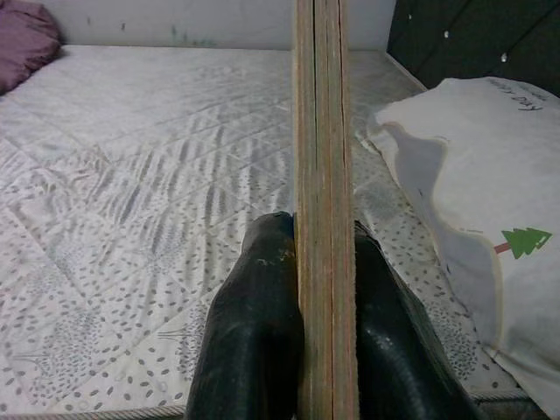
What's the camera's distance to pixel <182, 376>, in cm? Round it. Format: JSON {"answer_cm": 39}
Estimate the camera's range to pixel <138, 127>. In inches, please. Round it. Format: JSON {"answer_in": 33}
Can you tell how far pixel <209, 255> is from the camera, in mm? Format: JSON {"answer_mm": 529}
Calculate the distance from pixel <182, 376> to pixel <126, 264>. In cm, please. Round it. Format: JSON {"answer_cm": 20}
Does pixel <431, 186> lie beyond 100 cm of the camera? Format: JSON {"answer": false}
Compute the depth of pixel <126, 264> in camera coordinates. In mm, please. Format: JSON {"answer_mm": 509}
